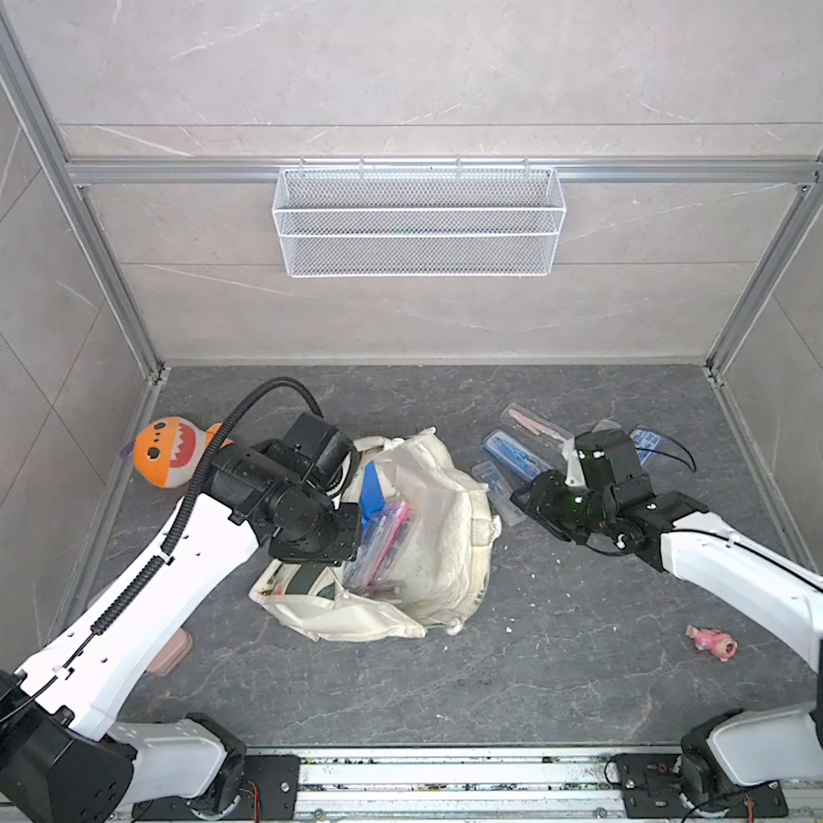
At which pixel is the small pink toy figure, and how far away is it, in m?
(715, 642), 0.842 m
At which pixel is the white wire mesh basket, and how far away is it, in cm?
(401, 236), 100.7 cm
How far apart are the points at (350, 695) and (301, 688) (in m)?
0.071
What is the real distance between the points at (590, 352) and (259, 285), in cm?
69.0
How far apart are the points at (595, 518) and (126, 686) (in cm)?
52.5
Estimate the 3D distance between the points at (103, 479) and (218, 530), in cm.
74.3
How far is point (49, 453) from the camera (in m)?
0.890
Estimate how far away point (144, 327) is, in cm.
119.1
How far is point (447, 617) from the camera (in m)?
0.768
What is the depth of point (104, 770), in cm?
41.5
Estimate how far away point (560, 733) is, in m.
0.795
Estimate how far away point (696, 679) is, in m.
0.841
